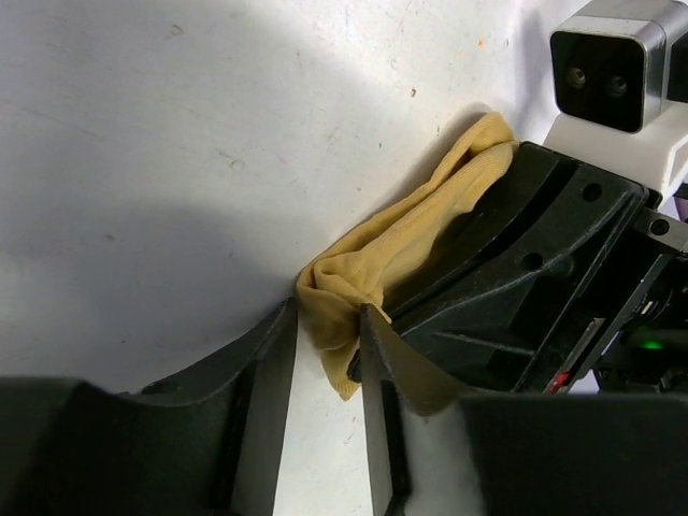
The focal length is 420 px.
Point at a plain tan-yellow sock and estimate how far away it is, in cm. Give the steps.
Location: (383, 249)
Edges: (317, 347), (464, 133)
Span in pixels = sqrt((464 - 317)^2 + (347 - 133)^2) = 260 px
Real span ≈ 10.4 cm
Depth = focal length * real span / span in pixels = 420 * 10.4 / 260 = 16.8 cm
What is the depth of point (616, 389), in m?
0.232
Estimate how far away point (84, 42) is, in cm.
7.9
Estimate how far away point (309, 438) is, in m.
0.201
